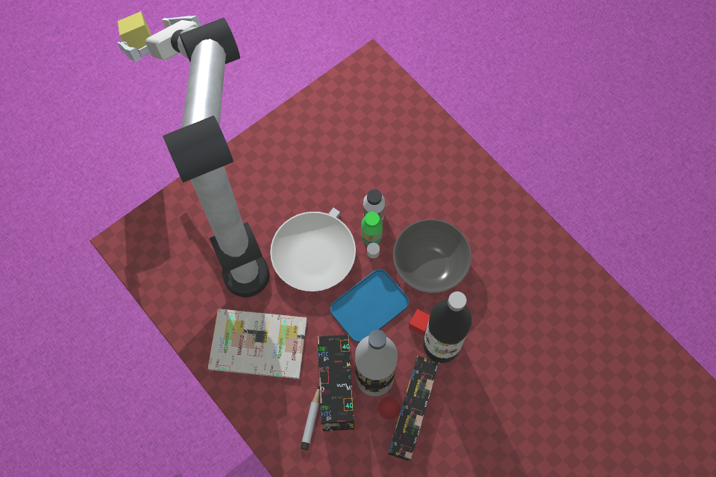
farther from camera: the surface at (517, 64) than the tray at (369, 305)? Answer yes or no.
Yes

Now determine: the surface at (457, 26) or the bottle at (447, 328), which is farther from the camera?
The surface at (457, 26)

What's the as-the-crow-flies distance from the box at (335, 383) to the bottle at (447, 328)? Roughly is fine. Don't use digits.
Twenty-five centimetres

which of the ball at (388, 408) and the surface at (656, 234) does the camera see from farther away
The surface at (656, 234)

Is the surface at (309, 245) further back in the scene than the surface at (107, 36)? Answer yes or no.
No

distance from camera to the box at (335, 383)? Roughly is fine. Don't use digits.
One hundred fifty-nine centimetres

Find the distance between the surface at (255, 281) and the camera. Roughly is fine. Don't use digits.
One hundred seventy-three centimetres

